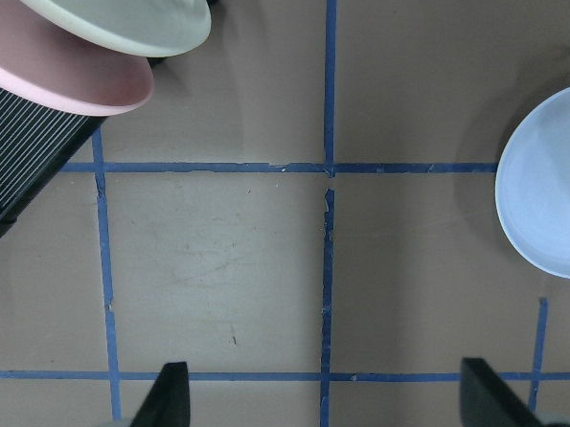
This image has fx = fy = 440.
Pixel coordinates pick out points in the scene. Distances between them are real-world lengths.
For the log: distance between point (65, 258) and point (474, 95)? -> 18.3 inches
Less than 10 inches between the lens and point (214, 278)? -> No
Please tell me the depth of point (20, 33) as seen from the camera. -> 12.8 inches
